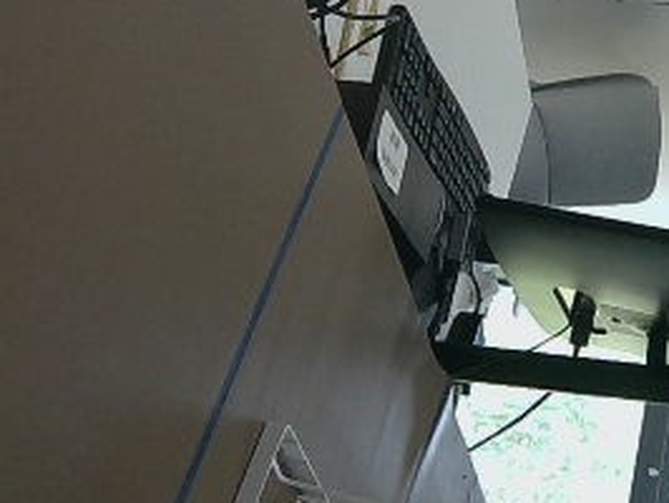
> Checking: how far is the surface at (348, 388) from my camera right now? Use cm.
I'd say 89.0 cm.
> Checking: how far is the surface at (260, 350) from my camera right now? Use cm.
I'd say 74.0 cm.
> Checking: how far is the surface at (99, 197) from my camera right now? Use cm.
I'd say 55.7 cm.
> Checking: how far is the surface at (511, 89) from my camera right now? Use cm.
I'd say 167.4 cm.
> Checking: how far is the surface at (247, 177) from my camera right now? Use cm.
I'd say 69.6 cm.
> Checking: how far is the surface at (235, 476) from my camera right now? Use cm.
I'd say 72.7 cm.
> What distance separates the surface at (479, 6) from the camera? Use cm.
It's 147.2 cm away.
